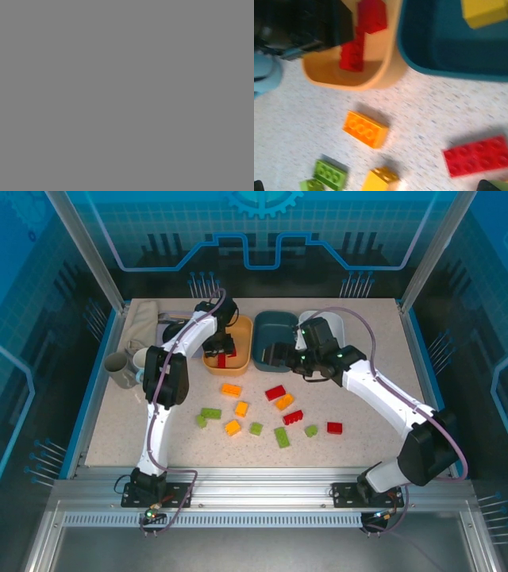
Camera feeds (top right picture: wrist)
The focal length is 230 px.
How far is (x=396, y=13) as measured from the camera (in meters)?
0.259

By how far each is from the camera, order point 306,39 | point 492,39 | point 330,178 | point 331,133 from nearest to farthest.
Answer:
1. point 306,39
2. point 492,39
3. point 330,178
4. point 331,133

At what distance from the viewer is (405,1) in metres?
0.256

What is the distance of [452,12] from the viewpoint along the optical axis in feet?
0.953

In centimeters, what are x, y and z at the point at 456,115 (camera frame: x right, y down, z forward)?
(8.7, 2.4, 27.4)

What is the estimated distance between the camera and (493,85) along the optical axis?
0.844 feet

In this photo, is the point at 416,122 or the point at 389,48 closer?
the point at 389,48

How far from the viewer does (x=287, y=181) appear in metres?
0.434

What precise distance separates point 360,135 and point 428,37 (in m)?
0.158

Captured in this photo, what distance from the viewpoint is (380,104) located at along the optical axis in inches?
13.19

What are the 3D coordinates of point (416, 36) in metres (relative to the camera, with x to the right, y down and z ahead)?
(0.041, -0.068, 0.276)

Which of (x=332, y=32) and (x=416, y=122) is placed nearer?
(x=332, y=32)

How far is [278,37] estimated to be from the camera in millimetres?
229

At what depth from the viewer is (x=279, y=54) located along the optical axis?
0.265m

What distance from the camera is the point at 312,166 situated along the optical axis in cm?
39.9

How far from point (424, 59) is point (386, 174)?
149 mm

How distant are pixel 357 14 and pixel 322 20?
10.1cm

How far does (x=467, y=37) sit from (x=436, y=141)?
127mm

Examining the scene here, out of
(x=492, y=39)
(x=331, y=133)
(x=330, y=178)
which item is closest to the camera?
(x=492, y=39)

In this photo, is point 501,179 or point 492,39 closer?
point 501,179

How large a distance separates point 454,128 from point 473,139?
0.080 ft

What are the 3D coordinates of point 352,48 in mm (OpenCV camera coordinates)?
(-41, -68, 339)

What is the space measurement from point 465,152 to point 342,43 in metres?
0.179
